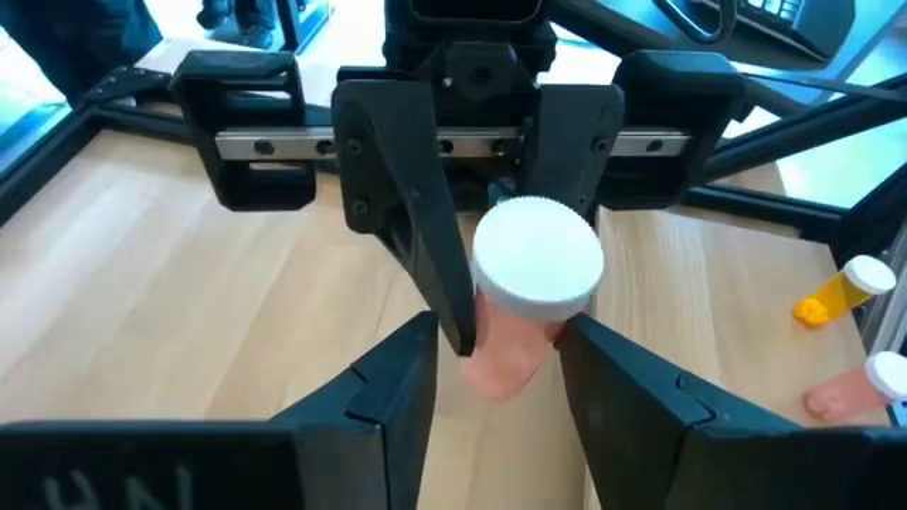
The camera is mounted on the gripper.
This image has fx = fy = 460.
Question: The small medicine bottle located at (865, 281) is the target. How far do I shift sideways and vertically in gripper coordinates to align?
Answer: Right 254 mm and down 59 mm

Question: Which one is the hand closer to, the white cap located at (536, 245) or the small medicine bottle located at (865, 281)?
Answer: The white cap

